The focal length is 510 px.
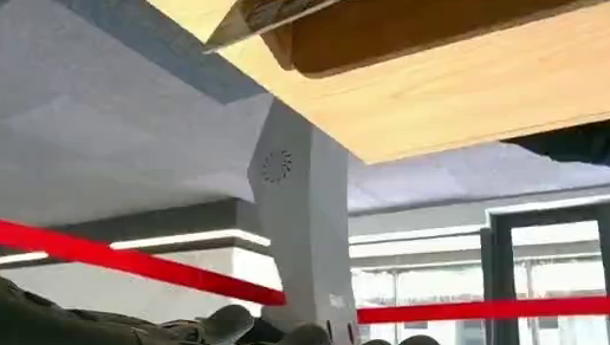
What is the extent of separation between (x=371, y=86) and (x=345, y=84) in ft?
0.075

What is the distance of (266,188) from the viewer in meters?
1.311

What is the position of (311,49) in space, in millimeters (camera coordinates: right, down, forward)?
(2, -38, 163)

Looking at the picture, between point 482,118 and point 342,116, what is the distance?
0.140 m

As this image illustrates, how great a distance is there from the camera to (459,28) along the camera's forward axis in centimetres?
13.8

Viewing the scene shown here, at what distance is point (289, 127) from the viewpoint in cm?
132.2

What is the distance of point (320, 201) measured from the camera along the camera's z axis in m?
1.267

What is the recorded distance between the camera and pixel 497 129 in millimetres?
537

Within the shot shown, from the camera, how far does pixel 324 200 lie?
4.184ft

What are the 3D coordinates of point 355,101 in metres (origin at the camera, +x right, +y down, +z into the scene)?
(0.045, -0.064, 0.471)

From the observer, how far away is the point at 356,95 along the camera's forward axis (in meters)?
0.460

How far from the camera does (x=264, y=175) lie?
1328mm

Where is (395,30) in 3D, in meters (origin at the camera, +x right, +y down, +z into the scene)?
(0.026, -0.040, 0.148)

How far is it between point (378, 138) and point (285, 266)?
0.718 metres

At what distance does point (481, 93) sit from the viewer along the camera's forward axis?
1.503 feet

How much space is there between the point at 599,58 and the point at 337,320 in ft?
3.033
